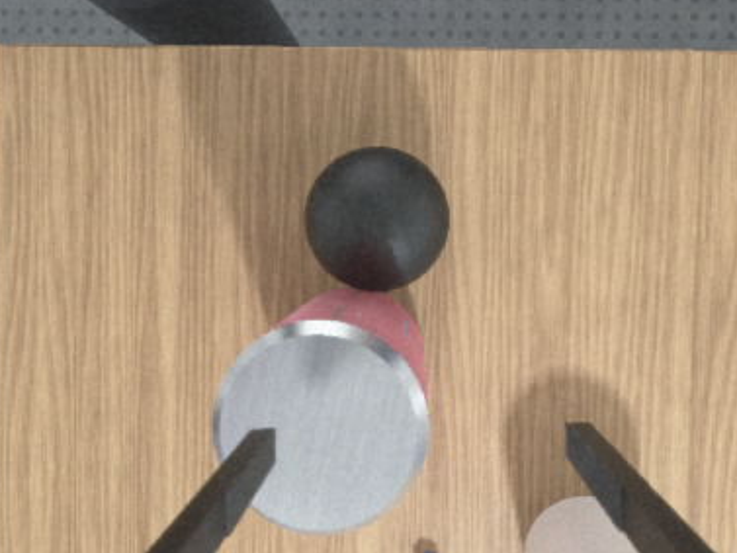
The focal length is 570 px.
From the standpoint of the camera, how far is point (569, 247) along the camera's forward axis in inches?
11.30

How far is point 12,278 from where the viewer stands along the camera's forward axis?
0.314 m

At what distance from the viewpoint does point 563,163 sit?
0.930 ft

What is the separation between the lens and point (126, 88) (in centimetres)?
29.9

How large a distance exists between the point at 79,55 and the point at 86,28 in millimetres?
964

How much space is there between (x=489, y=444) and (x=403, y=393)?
0.132 m

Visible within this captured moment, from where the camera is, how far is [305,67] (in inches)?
11.41

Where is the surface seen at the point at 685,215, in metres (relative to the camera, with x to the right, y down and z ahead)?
(0.161, -0.031, 0.281)

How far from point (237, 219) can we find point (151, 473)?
0.144m

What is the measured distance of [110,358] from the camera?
0.313 m

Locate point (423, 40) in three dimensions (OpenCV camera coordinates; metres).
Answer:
(0.104, -0.449, 1.048)

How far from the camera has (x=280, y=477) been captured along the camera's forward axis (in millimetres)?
195

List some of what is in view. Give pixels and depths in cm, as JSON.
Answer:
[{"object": "ball", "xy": [376, 219], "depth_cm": 22.7}, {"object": "can", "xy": [331, 411], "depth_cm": 19.2}]

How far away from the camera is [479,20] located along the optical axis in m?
1.036
